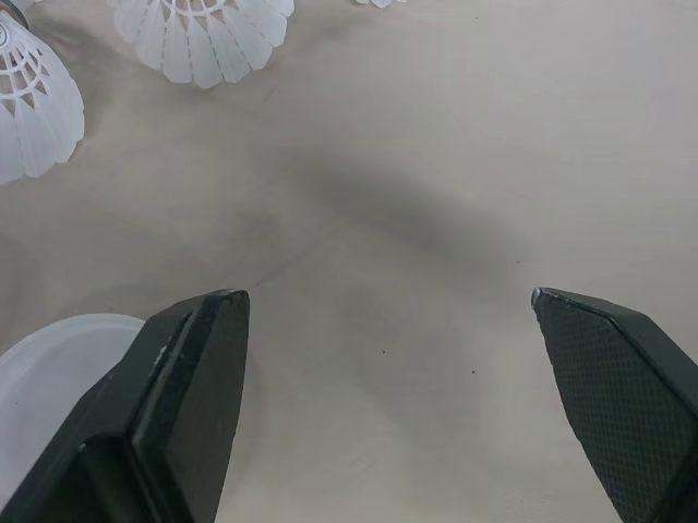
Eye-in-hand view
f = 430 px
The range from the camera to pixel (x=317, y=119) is 15 centimetres.
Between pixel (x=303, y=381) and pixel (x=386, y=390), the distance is 2 centimetres.
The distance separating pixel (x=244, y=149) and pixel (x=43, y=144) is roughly 7 centimetres.
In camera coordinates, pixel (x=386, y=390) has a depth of 12 centimetres.
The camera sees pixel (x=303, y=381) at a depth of 12 centimetres.
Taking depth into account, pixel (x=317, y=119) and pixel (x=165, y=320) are 10 centimetres apart.
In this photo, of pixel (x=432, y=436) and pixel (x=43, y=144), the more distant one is pixel (x=43, y=144).
